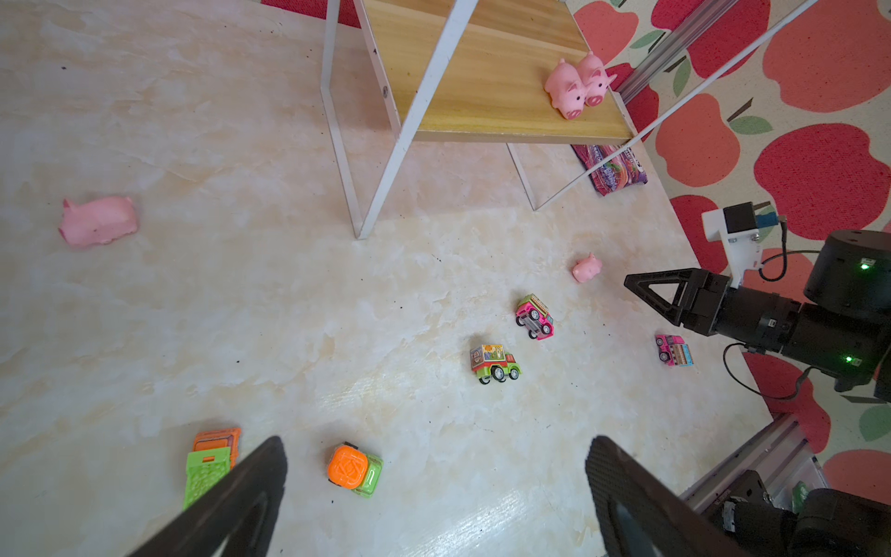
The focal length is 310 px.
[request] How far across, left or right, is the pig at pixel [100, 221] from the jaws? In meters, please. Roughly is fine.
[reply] left 0.26
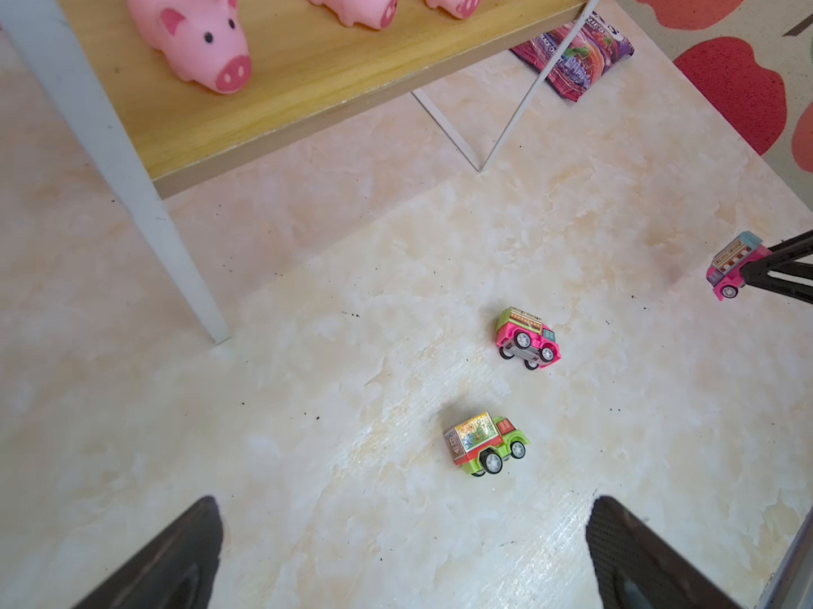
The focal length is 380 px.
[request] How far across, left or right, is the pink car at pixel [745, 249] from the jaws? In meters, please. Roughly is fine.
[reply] right 0.29
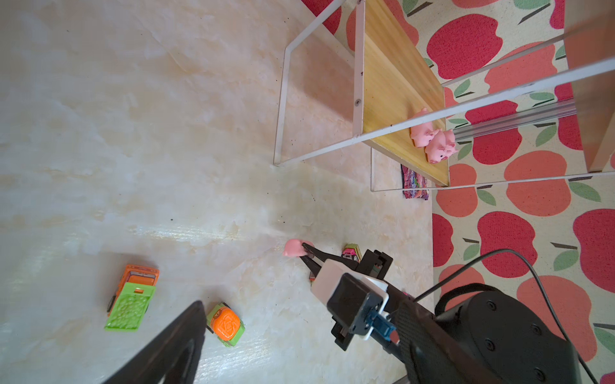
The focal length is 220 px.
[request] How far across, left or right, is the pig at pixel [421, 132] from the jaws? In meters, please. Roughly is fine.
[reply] right 0.17
